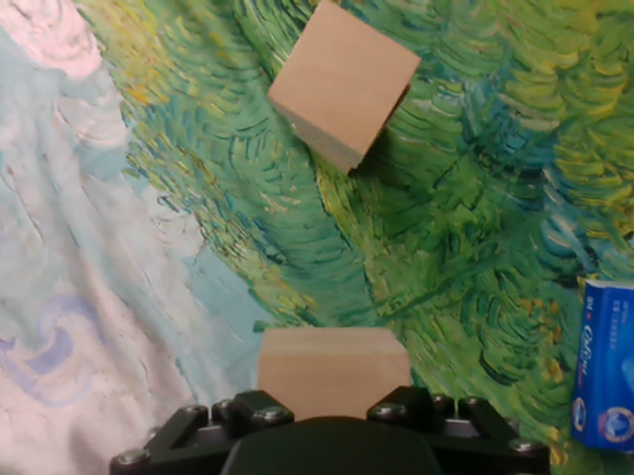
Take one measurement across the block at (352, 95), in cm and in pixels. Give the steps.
Actual size ~ 6.0 cm
Endpoints: (289, 56), (387, 118)
Apparent size = sqrt((387 - 289)**2 + (118 - 56)**2) = 116 px
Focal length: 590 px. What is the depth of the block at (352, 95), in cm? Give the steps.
Distance from the camera = focal length * actual size / apparent size = 590 * 6.0 / 116 = 30.5 cm
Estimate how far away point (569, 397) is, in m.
0.550
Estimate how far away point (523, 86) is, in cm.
54.3
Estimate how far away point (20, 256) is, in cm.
54.2
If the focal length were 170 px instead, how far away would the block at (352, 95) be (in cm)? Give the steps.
Distance from the camera = focal length * actual size / apparent size = 170 * 6.0 / 116 = 8.8 cm
